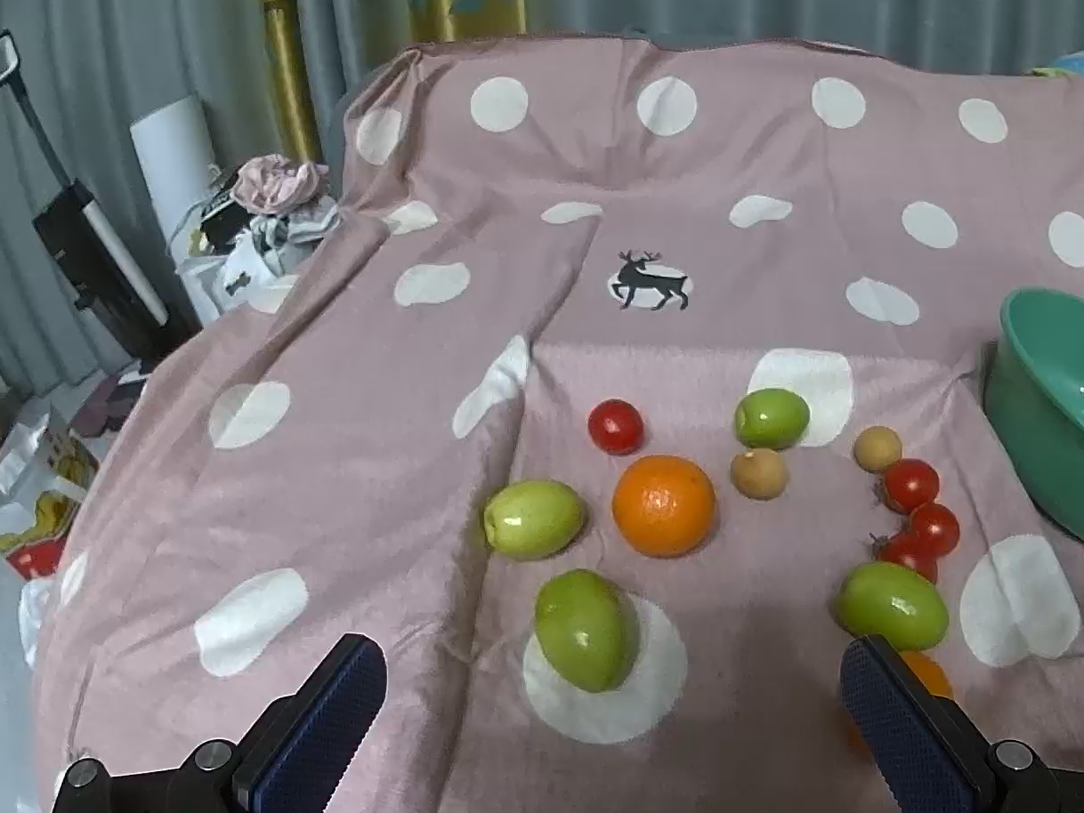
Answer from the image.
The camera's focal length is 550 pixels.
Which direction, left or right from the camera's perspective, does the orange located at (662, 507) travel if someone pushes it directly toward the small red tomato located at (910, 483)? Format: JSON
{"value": "right"}
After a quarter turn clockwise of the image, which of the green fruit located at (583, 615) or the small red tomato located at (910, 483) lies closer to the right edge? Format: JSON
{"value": "the small red tomato"}
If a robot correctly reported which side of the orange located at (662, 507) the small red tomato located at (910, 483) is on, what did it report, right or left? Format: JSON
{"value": "right"}
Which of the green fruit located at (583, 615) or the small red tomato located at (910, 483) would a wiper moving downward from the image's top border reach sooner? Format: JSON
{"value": "the small red tomato"}
